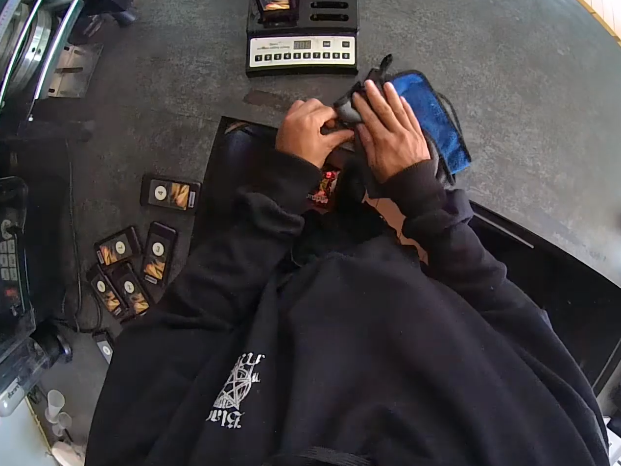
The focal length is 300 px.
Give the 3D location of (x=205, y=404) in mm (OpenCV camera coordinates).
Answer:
(-80, 122, 184)

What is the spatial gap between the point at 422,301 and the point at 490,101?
34.8 cm

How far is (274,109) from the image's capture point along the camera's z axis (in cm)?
38.5

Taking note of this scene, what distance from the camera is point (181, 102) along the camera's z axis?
1.247 feet

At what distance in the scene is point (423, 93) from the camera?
14.38 inches

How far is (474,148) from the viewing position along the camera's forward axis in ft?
1.274

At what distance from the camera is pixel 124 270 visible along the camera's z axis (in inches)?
16.64

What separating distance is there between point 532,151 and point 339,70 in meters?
0.330

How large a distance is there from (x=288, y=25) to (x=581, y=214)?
1.936ft

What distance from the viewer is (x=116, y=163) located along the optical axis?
1.301ft

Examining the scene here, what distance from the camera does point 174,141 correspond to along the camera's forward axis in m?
0.393

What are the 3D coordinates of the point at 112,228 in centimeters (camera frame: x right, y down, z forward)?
(-32.3, -1.8, 41.3)

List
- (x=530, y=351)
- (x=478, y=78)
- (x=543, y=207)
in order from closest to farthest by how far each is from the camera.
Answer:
(x=530, y=351), (x=478, y=78), (x=543, y=207)

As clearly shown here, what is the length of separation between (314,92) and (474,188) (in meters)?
0.269

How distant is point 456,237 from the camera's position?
32.7 cm

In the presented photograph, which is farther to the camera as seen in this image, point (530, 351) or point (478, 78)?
point (478, 78)

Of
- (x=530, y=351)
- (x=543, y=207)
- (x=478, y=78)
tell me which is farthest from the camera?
(x=543, y=207)

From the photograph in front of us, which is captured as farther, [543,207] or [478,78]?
[543,207]

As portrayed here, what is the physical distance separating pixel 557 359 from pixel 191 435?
32.0cm

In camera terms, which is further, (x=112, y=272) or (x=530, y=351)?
(x=112, y=272)

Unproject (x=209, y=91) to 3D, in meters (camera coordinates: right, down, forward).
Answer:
(-0.145, -0.203, 0.379)

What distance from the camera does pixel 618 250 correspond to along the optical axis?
411 mm

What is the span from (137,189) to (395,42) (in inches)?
17.04
